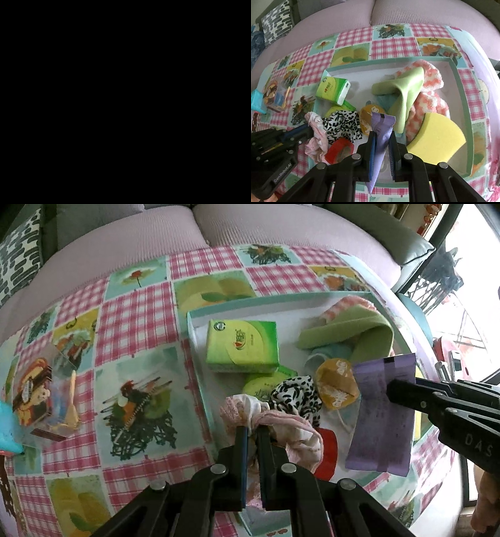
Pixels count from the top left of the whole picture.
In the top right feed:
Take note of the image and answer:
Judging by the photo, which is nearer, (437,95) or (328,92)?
(437,95)

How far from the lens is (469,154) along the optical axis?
0.417ft

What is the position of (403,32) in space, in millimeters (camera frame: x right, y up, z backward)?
(83, 206, -294)

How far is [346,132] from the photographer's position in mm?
173

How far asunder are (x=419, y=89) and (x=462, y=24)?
0.458 meters

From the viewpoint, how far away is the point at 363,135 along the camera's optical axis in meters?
0.200

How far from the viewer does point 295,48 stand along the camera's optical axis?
0.438 meters

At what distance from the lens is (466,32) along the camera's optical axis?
0.270 meters

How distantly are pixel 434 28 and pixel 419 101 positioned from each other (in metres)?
0.288

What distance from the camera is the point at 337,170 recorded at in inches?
2.56

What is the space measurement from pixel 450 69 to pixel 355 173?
246mm

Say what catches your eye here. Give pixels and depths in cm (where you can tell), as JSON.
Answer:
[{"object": "tray", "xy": [461, 84], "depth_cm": 17.0}, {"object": "green cloth", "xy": [404, 92], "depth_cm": 12.6}, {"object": "pink-white fluffy cloth", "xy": [431, 96], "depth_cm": 17.1}, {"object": "yellow sponge", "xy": [436, 138], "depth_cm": 12.9}, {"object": "leopard-print cloth", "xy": [342, 125], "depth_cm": 17.6}, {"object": "blue pack", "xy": [256, 101]}]

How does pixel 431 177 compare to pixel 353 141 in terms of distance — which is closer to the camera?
pixel 431 177

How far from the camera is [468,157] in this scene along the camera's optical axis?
12.8cm

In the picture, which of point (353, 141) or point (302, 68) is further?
point (302, 68)

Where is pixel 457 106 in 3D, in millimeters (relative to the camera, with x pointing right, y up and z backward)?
(151, -9, -173)

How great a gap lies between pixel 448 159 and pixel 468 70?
0.702 ft

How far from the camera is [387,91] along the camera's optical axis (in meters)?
0.181
